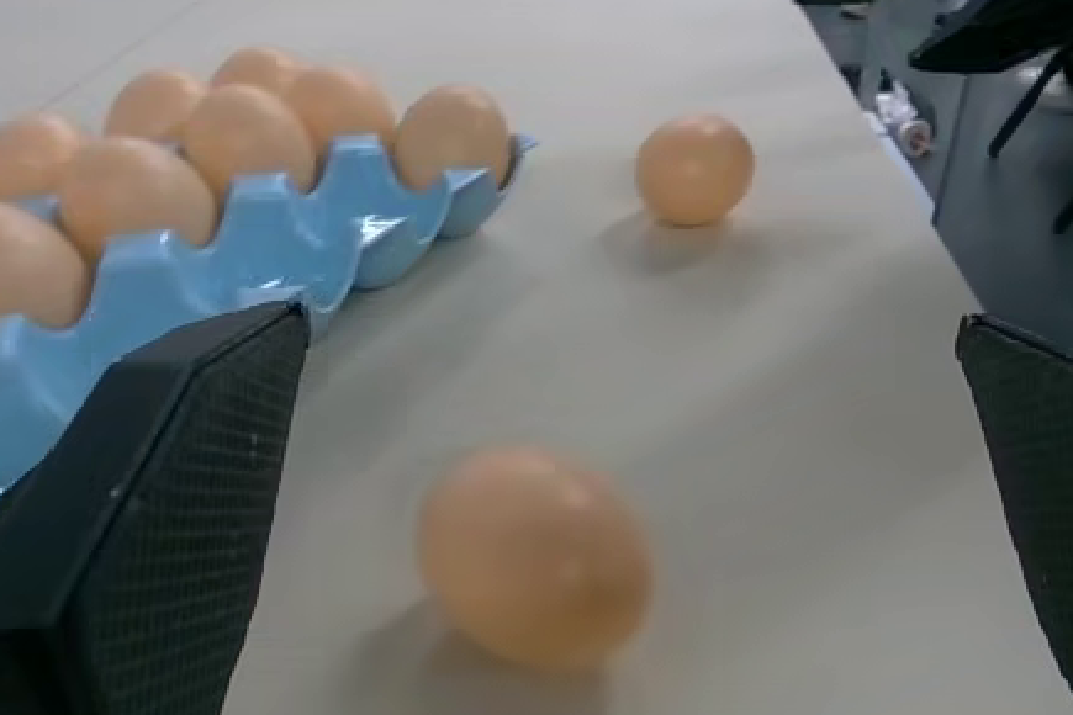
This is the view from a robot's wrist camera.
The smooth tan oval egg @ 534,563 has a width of 0.046 m.
